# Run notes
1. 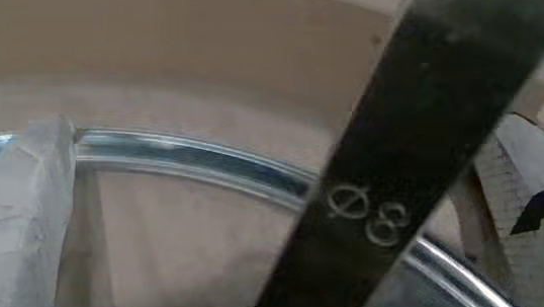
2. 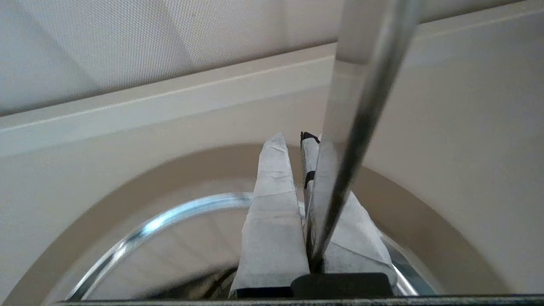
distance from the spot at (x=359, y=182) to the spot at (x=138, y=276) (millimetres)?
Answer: 157
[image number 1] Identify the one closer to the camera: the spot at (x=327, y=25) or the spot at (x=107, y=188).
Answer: spot at (x=107, y=188)
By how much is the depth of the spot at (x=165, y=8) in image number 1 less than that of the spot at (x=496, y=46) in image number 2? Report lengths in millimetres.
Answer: 91
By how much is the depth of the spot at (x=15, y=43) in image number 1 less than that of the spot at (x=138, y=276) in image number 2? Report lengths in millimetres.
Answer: 35
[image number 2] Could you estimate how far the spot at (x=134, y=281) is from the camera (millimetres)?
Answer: 168
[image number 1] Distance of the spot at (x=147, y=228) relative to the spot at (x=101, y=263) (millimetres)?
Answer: 11
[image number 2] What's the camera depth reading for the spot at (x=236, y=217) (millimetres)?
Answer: 183
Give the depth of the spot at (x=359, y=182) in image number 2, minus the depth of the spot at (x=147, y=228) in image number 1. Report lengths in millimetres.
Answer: 68
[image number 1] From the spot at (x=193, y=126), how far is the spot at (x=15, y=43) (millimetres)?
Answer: 44
